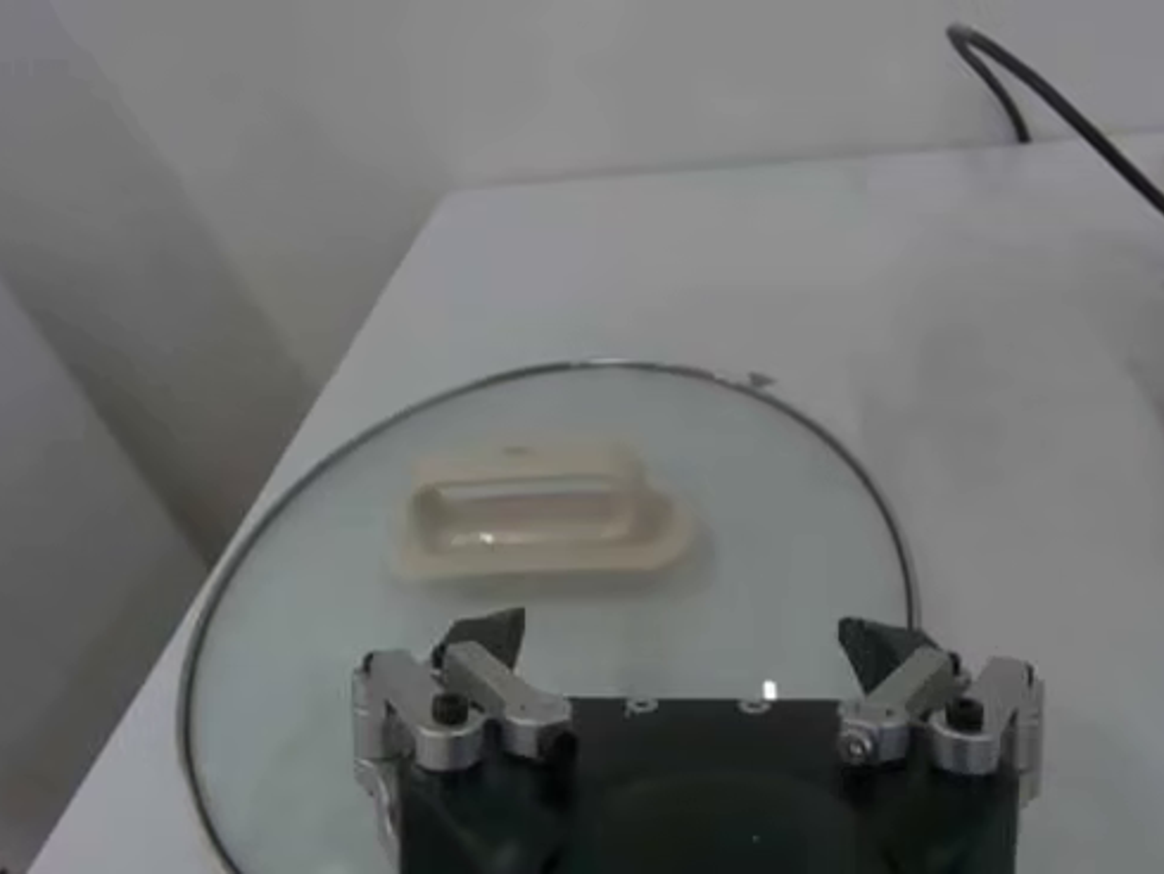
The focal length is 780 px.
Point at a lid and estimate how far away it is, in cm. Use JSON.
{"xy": [711, 625], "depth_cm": 29.4}
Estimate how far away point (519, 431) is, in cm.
38.6
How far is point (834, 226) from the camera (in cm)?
51.5
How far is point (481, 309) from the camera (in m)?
0.485
